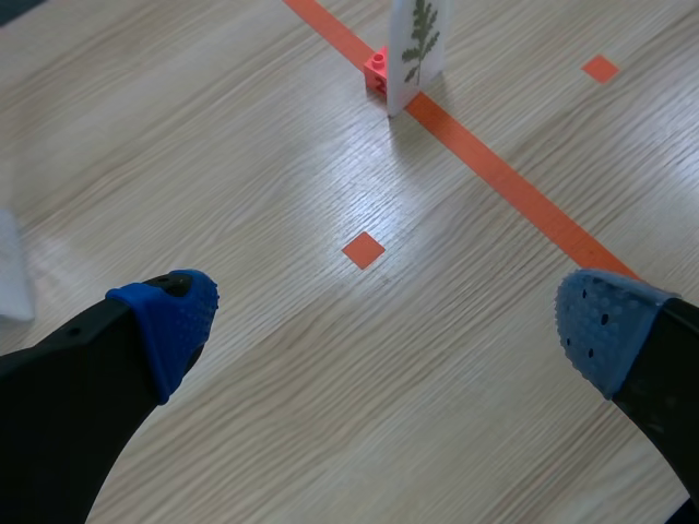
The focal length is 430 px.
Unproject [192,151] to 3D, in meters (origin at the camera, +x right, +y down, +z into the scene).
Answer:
(-0.120, -0.089, 0.320)

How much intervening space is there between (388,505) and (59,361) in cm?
20.6

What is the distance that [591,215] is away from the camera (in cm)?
26.5

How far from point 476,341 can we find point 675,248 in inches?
5.17

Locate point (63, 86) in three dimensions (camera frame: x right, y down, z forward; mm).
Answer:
(-245, -155, 359)

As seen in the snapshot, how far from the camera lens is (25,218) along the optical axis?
319 mm

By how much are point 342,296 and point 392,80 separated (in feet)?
0.47

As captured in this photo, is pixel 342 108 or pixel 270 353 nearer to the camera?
pixel 270 353

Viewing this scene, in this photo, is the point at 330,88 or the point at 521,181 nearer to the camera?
the point at 521,181

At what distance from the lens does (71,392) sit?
7.0cm

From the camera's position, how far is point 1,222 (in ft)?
1.00

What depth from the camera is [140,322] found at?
84 millimetres

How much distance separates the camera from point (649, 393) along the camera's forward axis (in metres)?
0.08

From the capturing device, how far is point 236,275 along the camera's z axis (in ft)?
0.93

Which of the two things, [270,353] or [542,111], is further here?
[542,111]

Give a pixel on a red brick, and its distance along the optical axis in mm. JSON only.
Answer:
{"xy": [377, 69], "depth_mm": 308}

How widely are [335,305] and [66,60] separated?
13.02 inches

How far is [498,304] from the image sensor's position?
255mm
